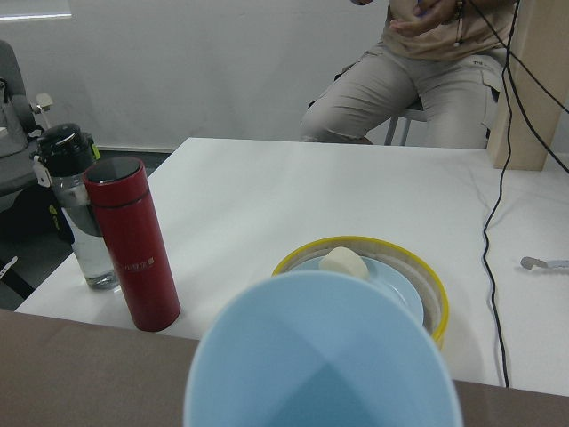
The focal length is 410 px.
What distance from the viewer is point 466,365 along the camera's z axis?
47.6cm

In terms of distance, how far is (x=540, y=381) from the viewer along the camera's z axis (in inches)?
17.91

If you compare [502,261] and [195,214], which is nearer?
[502,261]

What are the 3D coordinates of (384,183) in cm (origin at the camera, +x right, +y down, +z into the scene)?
(20.0, -6.5, 83.3)

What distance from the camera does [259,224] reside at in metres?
0.737

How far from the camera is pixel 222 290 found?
1.962 feet

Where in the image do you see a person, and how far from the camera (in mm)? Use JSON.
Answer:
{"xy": [426, 72], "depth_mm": 1173}

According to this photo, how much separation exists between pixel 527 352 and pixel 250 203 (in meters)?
0.507

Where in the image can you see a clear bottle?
(75, 205)

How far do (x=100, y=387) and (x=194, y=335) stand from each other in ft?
0.573

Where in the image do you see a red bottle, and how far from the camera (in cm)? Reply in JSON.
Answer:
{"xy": [133, 239], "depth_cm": 45.8}

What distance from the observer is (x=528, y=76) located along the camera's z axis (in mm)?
750

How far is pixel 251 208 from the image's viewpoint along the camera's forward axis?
2.570ft

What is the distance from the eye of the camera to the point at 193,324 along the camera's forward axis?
546 millimetres

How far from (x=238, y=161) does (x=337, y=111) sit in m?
0.371

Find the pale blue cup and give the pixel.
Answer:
[320,357]

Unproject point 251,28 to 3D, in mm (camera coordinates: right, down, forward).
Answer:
(-170, -939, 2077)

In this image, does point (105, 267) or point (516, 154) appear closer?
point (105, 267)

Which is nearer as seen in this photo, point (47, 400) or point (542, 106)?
point (47, 400)

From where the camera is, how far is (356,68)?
122.4 centimetres

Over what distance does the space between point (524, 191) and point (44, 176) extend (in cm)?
79.5

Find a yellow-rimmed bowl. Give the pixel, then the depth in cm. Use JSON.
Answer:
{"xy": [428, 289], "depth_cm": 51.6}
